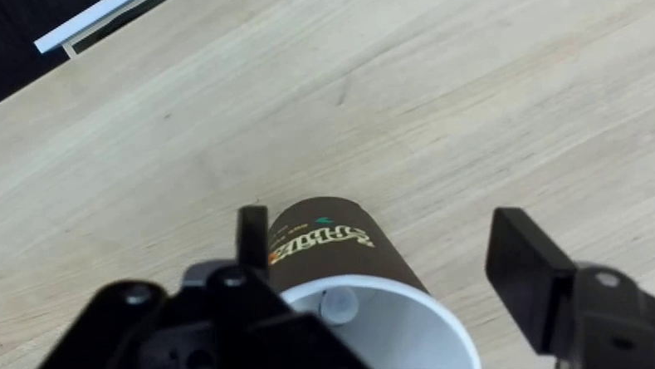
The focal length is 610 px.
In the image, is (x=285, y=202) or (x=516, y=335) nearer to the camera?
(x=285, y=202)

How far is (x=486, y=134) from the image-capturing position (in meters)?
0.293

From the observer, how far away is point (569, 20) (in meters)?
0.279

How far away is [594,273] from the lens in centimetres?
13.0

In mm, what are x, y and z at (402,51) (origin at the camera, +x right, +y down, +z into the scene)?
(33, -60, 277)

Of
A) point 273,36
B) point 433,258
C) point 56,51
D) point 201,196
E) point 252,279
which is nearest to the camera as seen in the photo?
point 252,279

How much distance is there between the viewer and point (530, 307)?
0.144m

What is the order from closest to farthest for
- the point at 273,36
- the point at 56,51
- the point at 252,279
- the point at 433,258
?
the point at 252,279
the point at 273,36
the point at 433,258
the point at 56,51

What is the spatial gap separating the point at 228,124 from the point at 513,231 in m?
0.161

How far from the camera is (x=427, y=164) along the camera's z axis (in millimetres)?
296

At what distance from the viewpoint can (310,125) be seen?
0.284m

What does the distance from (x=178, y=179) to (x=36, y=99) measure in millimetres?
74

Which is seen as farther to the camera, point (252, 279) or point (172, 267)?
point (172, 267)

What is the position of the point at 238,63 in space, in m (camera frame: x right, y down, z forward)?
(-0.040, -0.055, 0.272)

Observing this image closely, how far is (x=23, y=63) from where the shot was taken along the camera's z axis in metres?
1.079

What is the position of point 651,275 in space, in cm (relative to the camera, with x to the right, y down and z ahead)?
(16.3, 4.6, 32.6)

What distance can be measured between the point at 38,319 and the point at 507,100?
257 mm

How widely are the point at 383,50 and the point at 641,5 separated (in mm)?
113

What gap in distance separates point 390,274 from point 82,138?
0.163 metres

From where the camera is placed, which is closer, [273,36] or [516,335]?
[273,36]

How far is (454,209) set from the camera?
0.999 ft

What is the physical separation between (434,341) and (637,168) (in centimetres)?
14.6

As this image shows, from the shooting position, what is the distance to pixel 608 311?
11.4cm
